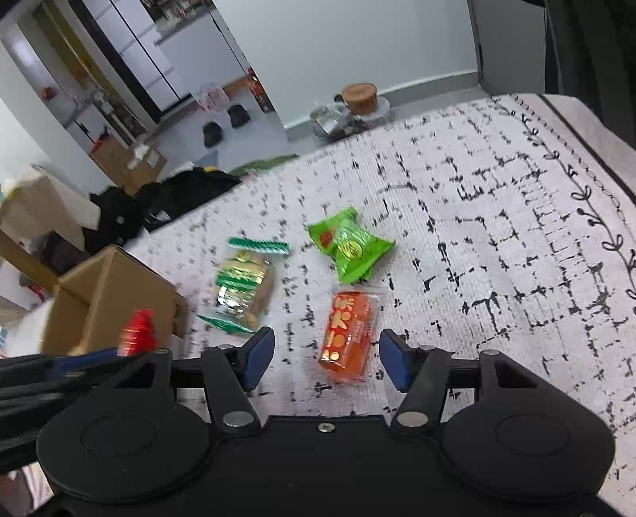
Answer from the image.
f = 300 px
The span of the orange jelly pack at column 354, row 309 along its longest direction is 5.7cm.
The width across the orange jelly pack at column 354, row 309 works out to 2.9cm.
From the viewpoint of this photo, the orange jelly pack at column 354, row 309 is 17.6cm away.
